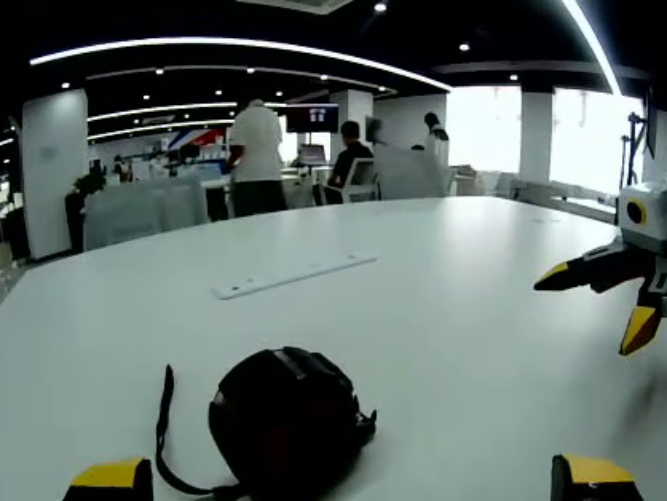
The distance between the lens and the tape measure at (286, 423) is 15 centimeters.
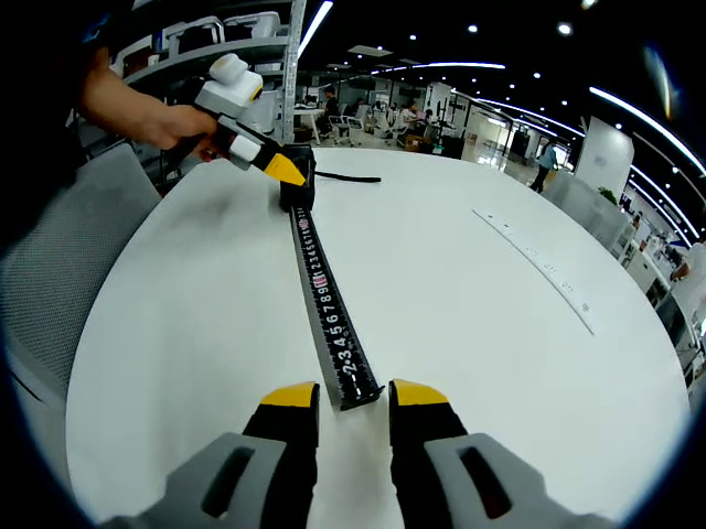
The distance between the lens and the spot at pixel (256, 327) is 16 centimeters.
